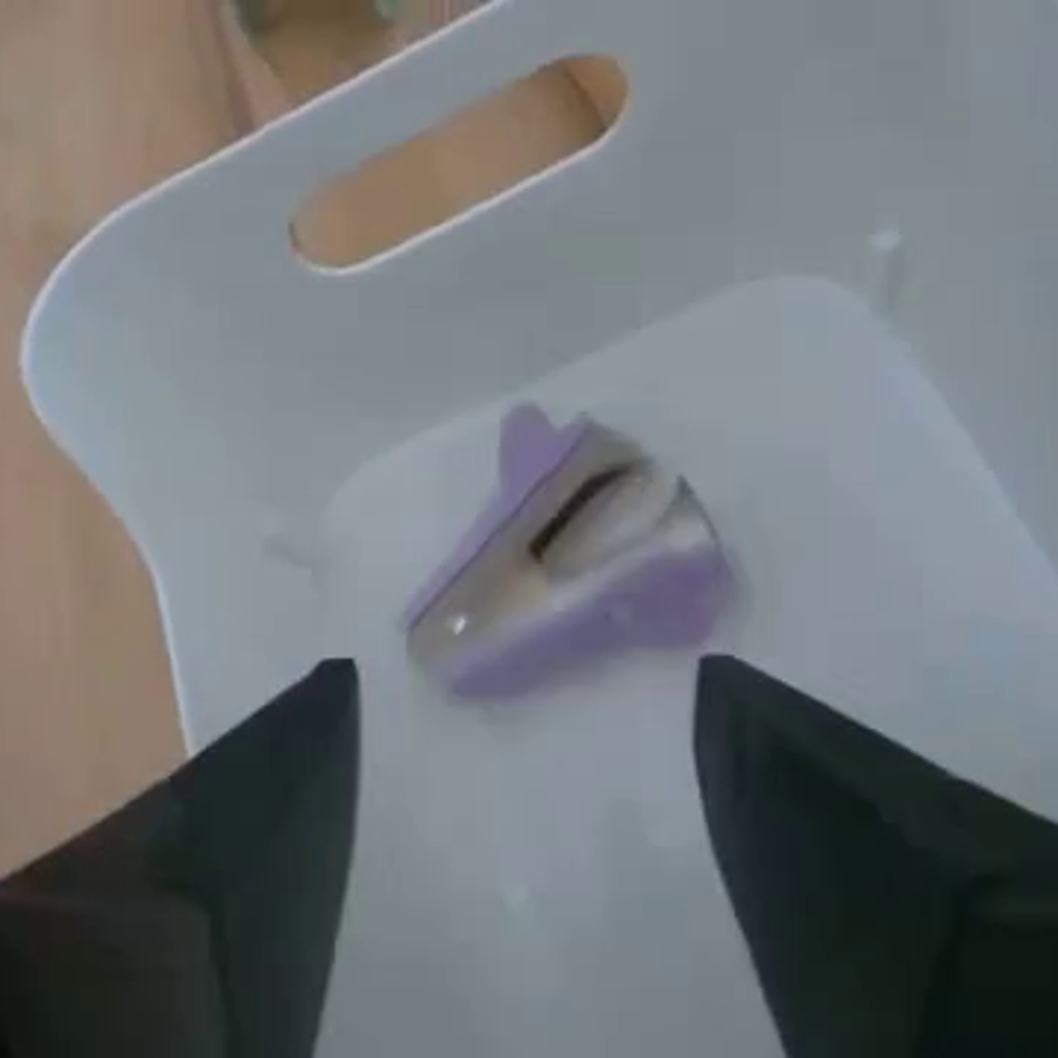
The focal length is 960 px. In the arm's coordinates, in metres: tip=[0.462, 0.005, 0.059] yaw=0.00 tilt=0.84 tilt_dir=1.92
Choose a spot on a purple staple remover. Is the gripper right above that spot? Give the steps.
Purple staple remover: pixel (562, 559)
Going straight down, the gripper lands at: (639, 782)
Error right in the picture: about -0.008 m
Error up in the picture: about 0.036 m
Picture right, in the arm's axes = (cos(yaw), sin(yaw)) = (cos(0.00), sin(0.00)) = (1.000, 0.000)
Picture up, in the arm's axes = (-sin(yaw), cos(yaw)) = (0.000, 1.000)
Move = error right * picture right + error up * picture up = -0.008 * (1.000, 0.000) + 0.036 * (0.000, 1.000) = (-0.008, 0.036) m
Goal = tip + move = (0.462, 0.005) + (-0.008, 0.036) = (0.454, 0.041) m
Length of the move = sqrt((-0.008)^2 + 0.036^2) = 0.037 m
Lined up (within 0.02 m)? 0.037 >= 0.02, so no
